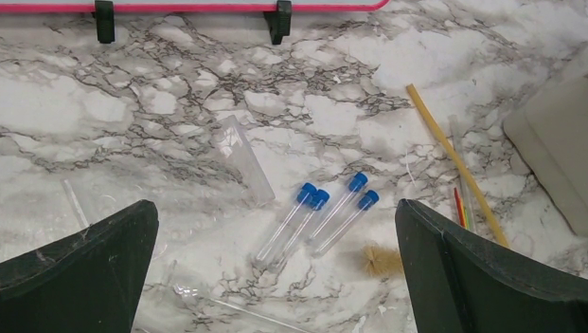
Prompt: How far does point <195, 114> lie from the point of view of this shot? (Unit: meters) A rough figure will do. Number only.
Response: 0.35

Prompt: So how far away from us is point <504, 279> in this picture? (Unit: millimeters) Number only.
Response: 78

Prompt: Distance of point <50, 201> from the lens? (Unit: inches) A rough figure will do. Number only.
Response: 12

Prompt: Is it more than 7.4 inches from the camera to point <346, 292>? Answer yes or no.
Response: yes

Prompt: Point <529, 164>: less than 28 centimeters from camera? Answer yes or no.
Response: no

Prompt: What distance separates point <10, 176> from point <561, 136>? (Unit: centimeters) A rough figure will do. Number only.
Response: 49

